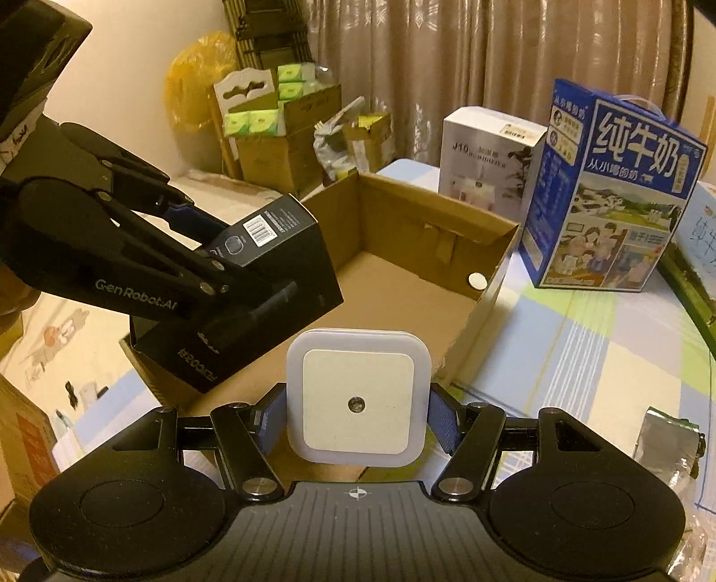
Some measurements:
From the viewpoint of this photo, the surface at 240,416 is 4 inches away.
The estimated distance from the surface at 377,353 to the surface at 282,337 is 4 inches.
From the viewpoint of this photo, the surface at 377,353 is 5 inches away.
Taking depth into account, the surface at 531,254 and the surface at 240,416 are 18 inches apart.
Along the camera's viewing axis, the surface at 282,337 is 9 inches out.
